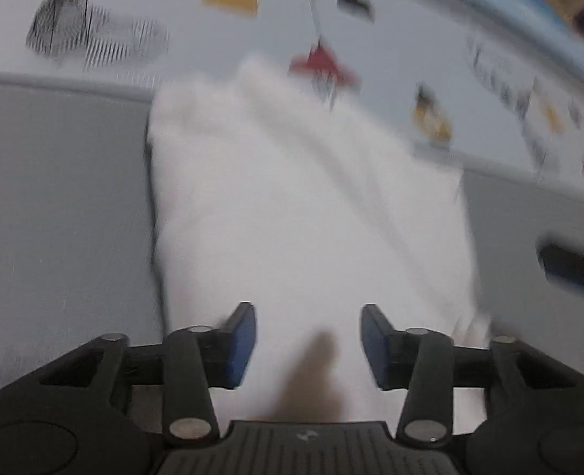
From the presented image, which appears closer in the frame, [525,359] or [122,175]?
[525,359]

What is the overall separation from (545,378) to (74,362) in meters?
0.11

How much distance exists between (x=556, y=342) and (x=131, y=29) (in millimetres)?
530

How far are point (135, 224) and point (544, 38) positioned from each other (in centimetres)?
101.3

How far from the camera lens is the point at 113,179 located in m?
0.23

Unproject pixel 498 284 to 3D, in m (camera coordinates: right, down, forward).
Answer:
(0.203, 0.049, 0.362)

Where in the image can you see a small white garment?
[300, 206]

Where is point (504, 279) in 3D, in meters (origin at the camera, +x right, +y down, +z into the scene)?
(0.215, 0.046, 0.369)

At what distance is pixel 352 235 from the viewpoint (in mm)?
289

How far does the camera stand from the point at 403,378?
0.334 feet

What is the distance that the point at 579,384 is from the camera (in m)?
0.07

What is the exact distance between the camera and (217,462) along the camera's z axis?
55 millimetres

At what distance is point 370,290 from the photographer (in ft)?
0.91

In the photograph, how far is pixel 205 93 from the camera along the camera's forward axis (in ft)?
0.91

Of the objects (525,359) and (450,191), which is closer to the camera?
(525,359)

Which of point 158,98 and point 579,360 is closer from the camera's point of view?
point 158,98

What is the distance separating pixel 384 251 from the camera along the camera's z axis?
297 mm

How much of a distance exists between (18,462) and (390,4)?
0.59 meters
